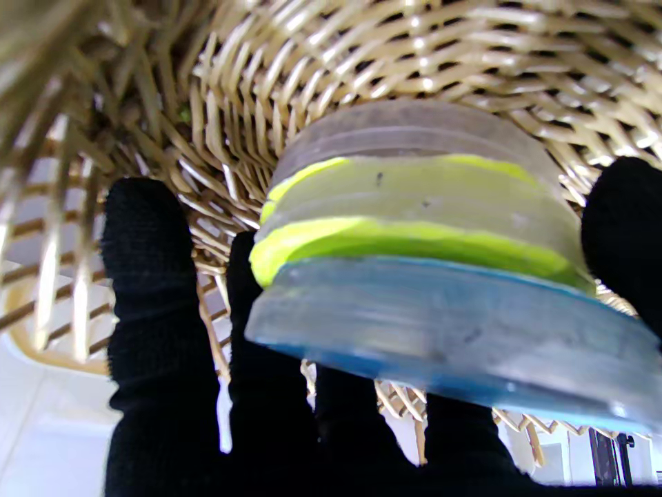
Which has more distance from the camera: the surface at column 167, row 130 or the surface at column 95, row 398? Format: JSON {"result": "surface at column 95, row 398"}
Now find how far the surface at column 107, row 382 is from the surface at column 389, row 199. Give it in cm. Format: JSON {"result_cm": 34.8}
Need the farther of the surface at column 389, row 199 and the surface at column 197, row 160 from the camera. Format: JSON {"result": "surface at column 197, row 160"}
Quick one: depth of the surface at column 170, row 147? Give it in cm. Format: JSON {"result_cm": 10.6}
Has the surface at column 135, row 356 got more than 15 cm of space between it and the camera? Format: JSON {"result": false}
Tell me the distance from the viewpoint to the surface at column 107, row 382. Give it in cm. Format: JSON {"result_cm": 32.6}
